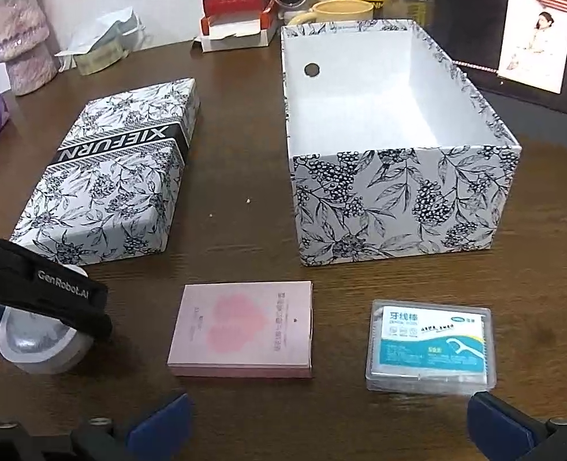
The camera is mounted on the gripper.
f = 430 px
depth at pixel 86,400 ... 0.269 metres
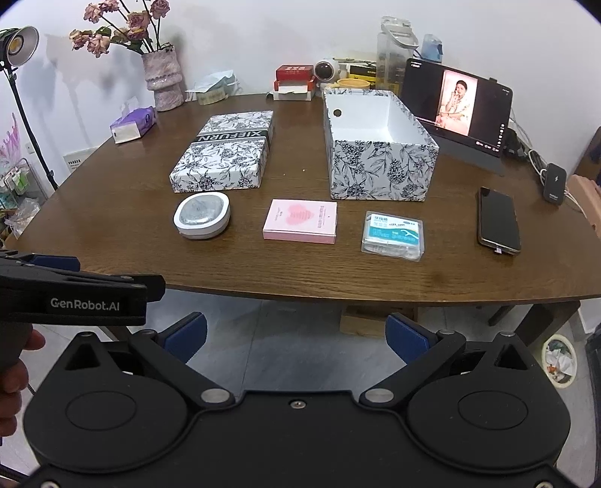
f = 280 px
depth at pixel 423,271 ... 0.324 metres
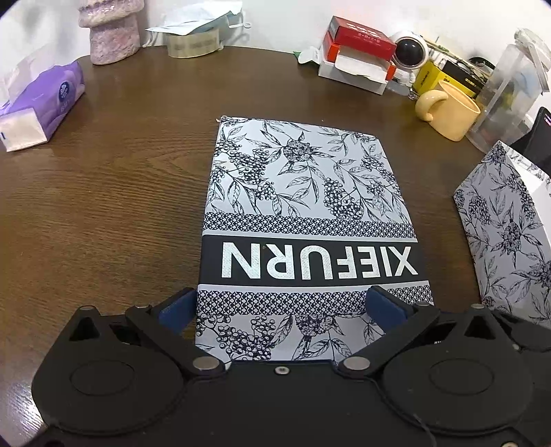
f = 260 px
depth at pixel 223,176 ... 0.177 metres
